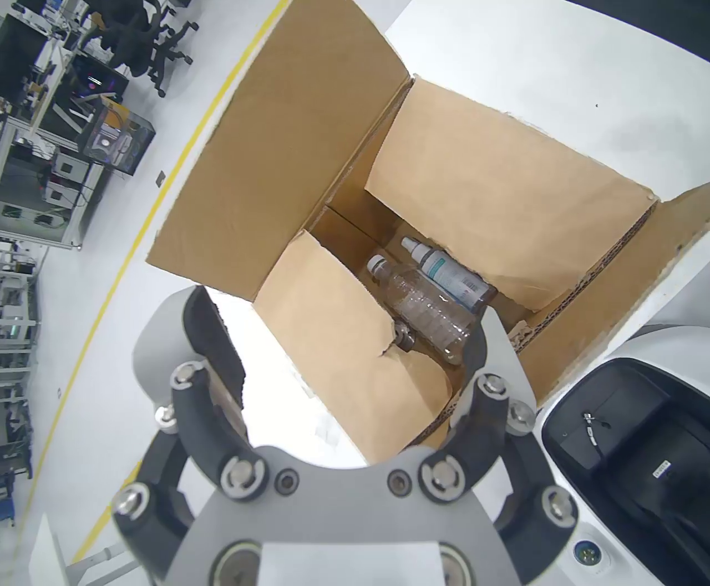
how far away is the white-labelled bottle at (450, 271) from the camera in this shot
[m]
0.354 m.
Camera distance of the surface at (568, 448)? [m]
0.559 m.
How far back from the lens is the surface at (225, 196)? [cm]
27.4 cm.
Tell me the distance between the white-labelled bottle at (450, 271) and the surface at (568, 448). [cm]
55.8 cm.
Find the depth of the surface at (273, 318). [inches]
13.3 in.
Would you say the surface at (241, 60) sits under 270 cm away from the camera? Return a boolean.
True
